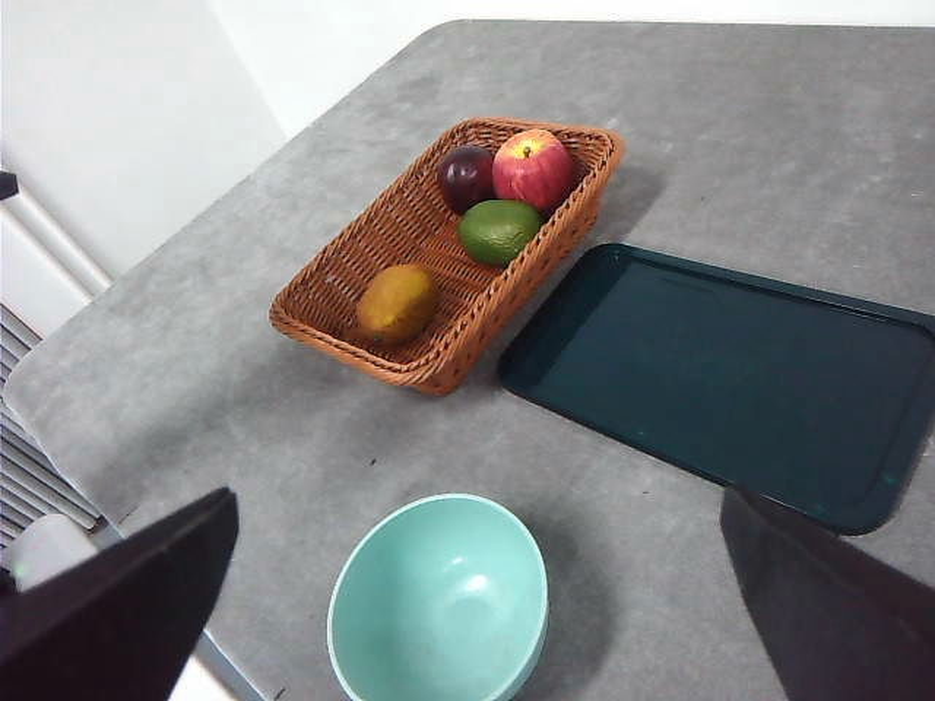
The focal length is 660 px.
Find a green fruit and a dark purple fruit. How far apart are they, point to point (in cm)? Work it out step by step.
Green fruit: at (498, 230), depth: about 52.2 cm
Dark purple fruit: at (468, 177), depth: about 57.4 cm
Difference across the image: about 6.1 cm
Depth difference = 57.4 - 52.2 = 5.2 cm
Distance = sqrt(difference across the image^2 + depth difference^2) = sqrt(6.1^2 + 5.2^2) = 8.0 cm
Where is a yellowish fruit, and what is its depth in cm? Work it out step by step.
Pixel: (395, 303)
Opposite edges: (381, 346), (413, 263)
Size in pixels = sqrt((413 - 381)^2 + (346 - 263)^2) = 89 px
Actual size: about 7.1 cm
Distance = focal length * actual size / size in pixels = 660 * 7.1 / 89 = 52.7 cm
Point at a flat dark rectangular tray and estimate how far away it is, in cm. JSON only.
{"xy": [731, 378], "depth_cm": 43.4}
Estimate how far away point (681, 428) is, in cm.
42.1
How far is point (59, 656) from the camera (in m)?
0.078
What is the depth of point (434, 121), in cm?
79.4
